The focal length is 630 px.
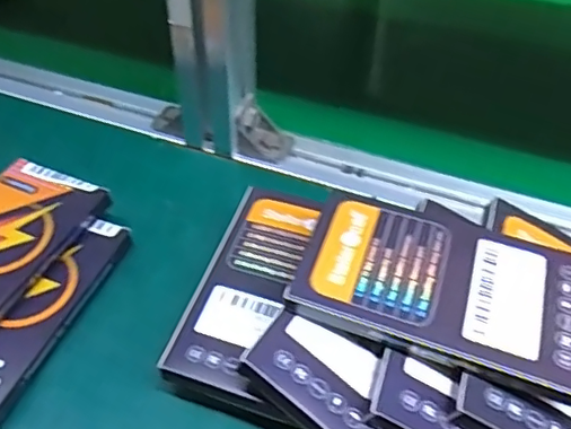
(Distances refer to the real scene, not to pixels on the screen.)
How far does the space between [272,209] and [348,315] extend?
0.326 feet

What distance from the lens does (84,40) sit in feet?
2.331

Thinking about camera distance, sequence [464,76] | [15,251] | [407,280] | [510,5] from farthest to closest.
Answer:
[464,76]
[510,5]
[15,251]
[407,280]

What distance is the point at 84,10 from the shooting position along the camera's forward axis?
0.665 m

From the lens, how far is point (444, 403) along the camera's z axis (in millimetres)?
292

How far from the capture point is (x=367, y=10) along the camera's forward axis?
721mm

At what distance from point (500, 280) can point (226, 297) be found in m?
0.133

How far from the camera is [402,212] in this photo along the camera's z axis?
0.339 meters

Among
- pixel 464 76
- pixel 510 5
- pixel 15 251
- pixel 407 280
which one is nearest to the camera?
pixel 407 280

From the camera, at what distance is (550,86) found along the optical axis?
720 mm

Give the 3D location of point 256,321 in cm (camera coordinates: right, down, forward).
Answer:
(-1.5, 5.4, 32.1)

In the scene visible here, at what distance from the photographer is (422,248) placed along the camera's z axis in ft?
1.048

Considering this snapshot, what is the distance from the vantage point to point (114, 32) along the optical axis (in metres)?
0.711

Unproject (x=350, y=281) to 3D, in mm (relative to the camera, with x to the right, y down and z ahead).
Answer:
(30, 32, 303)

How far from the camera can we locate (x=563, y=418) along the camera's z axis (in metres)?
0.295

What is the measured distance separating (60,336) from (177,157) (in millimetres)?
171

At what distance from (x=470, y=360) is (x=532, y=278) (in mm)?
54

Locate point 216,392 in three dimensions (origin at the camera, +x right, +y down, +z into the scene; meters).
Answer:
(-0.034, 0.086, 0.306)

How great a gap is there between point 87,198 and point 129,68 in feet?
1.454

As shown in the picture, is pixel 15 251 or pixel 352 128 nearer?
pixel 15 251

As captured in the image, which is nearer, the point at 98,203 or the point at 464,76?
the point at 98,203

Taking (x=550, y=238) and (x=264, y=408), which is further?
(x=550, y=238)
